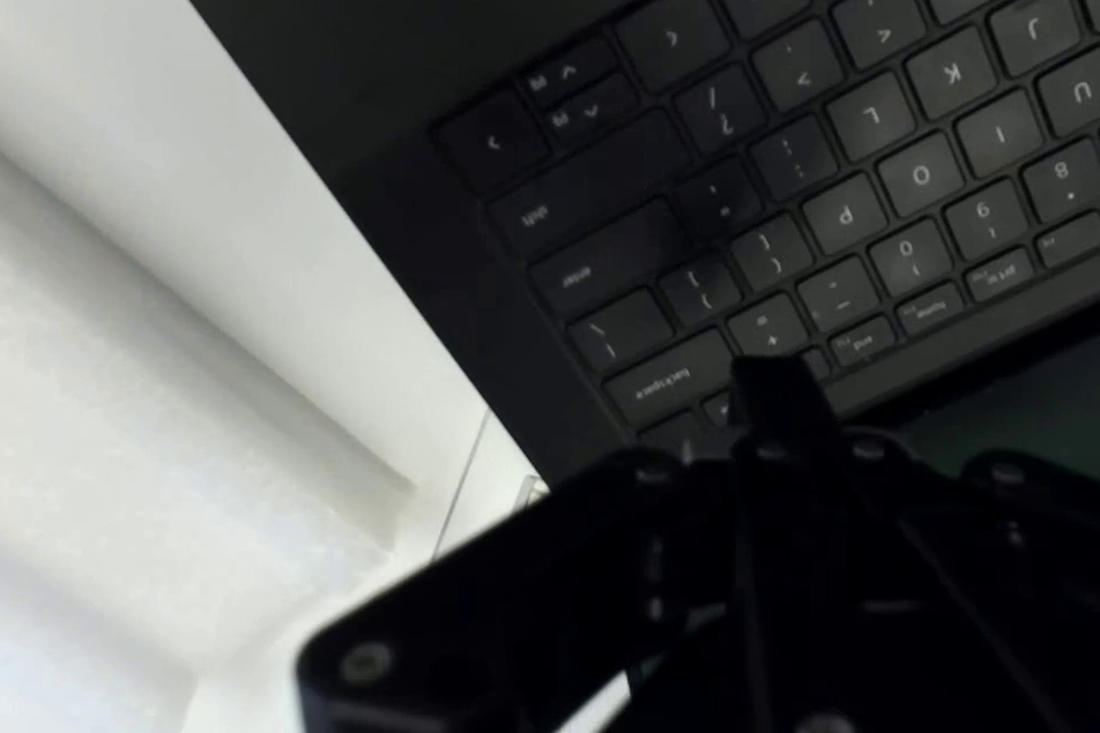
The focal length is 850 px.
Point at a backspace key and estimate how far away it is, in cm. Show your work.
Pixel: (668, 376)
Opposite edges: (618, 407), (728, 351)
Apparent size = sqrt((728 - 618)**2 + (407 - 351)**2) = 123 px
Actual size ~ 3.1 cm
Depth = focal length * actual size / apparent size = 850 * 3.1 / 123 = 21.4 cm
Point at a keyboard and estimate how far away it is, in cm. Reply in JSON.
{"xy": [919, 111], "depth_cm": 18.5}
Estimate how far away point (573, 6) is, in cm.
17.0
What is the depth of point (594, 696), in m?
0.112
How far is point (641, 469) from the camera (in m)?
0.119
